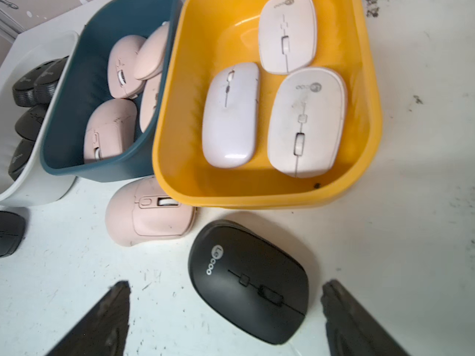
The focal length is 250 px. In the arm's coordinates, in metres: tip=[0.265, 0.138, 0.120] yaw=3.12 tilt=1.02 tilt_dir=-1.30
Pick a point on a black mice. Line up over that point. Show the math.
Black mice: pixel (249, 280)
Spot straight below the gripper: (284, 293)
Offset right in the image ~ -0.022 m
Offset up in the image ~ 0.008 m
Image right, in the arm's axes = (cos(yaw), sin(yaw)) = (cos(3.12), sin(3.12)) = (-1.000, 0.022)
Image up, in the arm's axes = (-sin(yaw), cos(yaw)) = (-0.022, -1.000)
Move = offset right * image right + offset up * image up = -0.022 * (-1.000, 0.022) + 0.008 * (-0.022, -1.000) = (0.022, -0.008) m
New position = tip + move = (0.265, 0.138) + (0.022, -0.008) = (0.287, 0.130) m
Distance to move = sqrt(0.022**2 + (-0.008)**2) = 0.023 m
Lined up before the move (within 0.02 m)? 0.023 >= 0.02, so no
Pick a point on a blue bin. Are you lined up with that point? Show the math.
Blue bin: pixel (151, 5)
Spot straight below the gripper: (284, 293)
Offset right in the image ~ -0.144 m
Offset up in the image ~ 0.331 m
Image right, in the arm's axes = (cos(yaw), sin(yaw)) = (cos(3.12), sin(3.12)) = (-1.000, 0.022)
Image up, in the arm's axes = (-sin(yaw), cos(yaw)) = (-0.022, -1.000)
Move = offset right * image right + offset up * image up = -0.144 * (-1.000, 0.022) + 0.331 * (-0.022, -1.000) = (0.137, -0.334) m
New position = tip + move = (0.265, 0.138) + (0.137, -0.334) = (0.402, -0.196) m
Distance to move = sqrt(0.137**2 + (-0.334)**2) = 0.361 m
Lined up (within 0.02 m)? 0.361 >= 0.02, so no
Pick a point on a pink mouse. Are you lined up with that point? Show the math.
Pink mouse: pixel (146, 216)
Spot straight below the gripper: (284, 293)
Offset right in the image ~ -0.113 m
Offset up in the image ~ 0.057 m
Image right, in the arm's axes = (cos(yaw), sin(yaw)) = (cos(3.12), sin(3.12)) = (-1.000, 0.022)
Image up, in the arm's axes = (-sin(yaw), cos(yaw)) = (-0.022, -1.000)
Move = offset right * image right + offset up * image up = -0.113 * (-1.000, 0.022) + 0.057 * (-0.022, -1.000) = (0.112, -0.059) m
New position = tip + move = (0.265, 0.138) + (0.112, -0.059) = (0.377, 0.079) m
Distance to move = sqrt(0.112**2 + (-0.059)**2) = 0.127 m
Lined up (within 0.02 m)? 0.127 >= 0.02, so no
